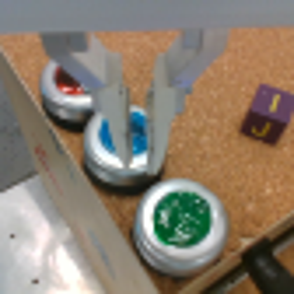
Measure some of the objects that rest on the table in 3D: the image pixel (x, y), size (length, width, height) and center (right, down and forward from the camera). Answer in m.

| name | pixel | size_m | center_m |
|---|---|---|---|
| green lid metal tin | [180, 225] | [0.065, 0.062, 0.041] | [0.024, 0.061, 0.270] |

